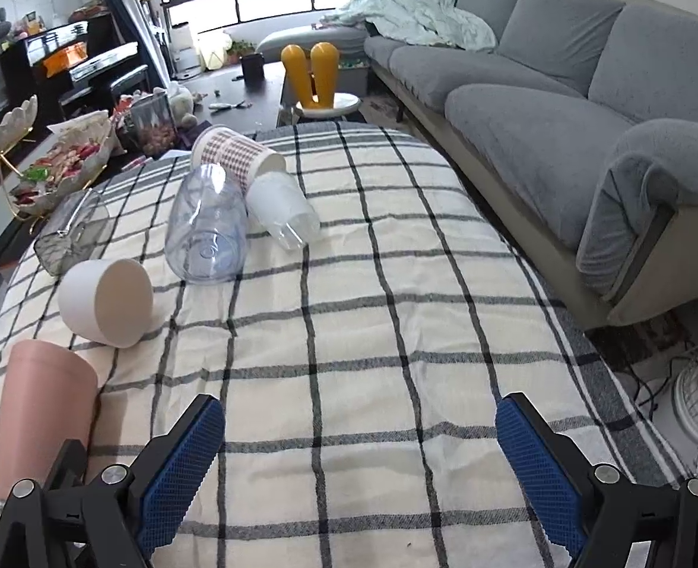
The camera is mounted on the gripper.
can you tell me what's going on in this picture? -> it's a living room seen from just behind a gripper with two blue-padded fingers. several cups and clear containers are lying or standing on a surface covered with a checked cloth. there's a long couch on the right and a cluttered dark table toward the window.
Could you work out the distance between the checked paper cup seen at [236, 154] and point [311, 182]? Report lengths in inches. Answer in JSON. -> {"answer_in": 3.5}
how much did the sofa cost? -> there's no way to tell its price from the photo.
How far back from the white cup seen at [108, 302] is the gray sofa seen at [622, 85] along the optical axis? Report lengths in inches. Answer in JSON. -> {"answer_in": 23.5}
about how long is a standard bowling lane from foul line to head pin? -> about 60 feet
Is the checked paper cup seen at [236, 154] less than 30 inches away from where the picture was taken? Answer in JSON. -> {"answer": true}
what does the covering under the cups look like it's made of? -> it looks like woven fabric.
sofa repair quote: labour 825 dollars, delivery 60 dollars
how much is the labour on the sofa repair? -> the labour is 825 dollars.
